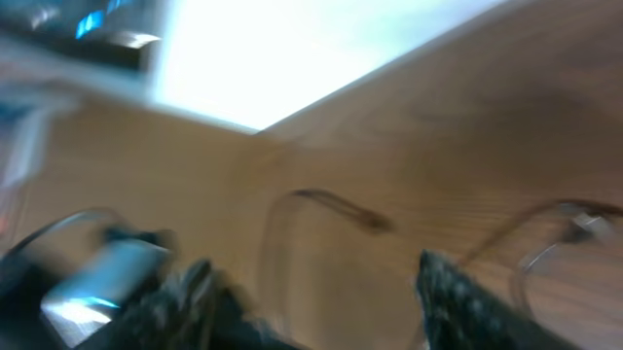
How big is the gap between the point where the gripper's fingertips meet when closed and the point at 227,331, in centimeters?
11.1

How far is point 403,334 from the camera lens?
16.86 inches

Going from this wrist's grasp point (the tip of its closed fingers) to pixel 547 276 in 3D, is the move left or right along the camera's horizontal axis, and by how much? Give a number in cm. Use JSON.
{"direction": "right", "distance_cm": 22.7}

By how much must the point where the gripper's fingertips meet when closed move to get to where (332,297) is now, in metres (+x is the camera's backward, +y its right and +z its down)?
(-0.489, 0.044, 0.194)

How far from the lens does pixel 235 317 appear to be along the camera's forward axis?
18.8 centimetres

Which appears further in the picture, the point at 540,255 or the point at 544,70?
the point at 544,70

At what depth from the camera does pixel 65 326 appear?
0.18m

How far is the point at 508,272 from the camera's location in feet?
1.07

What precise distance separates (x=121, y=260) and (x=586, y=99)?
403mm

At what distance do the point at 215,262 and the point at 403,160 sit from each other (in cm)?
74.7

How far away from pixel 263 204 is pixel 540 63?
785 mm

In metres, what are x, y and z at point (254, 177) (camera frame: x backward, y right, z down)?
(-1.092, -0.186, 0.013)

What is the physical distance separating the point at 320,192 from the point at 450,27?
1.300ft

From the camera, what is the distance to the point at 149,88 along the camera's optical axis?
2.845ft

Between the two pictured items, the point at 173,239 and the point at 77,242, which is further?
the point at 173,239

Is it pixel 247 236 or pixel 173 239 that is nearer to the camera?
pixel 173 239

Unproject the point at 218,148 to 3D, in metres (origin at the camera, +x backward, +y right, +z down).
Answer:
(-1.038, -0.295, -0.083)

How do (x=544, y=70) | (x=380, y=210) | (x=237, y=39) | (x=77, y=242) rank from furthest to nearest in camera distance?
(x=77, y=242)
(x=237, y=39)
(x=380, y=210)
(x=544, y=70)

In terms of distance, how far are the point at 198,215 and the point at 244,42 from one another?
61.5 centimetres

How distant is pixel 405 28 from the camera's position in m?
0.46

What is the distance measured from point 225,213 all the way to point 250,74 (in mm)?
516

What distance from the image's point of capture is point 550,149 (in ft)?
1.03

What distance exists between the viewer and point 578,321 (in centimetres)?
27.1

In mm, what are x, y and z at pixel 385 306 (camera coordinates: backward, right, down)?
(-466, 115, 197)

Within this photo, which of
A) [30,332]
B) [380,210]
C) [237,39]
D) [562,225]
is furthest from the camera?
[237,39]

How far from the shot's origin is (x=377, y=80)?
596 mm

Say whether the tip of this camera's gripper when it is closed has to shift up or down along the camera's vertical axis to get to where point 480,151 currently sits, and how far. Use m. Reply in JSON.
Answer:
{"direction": "up", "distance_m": 0.062}
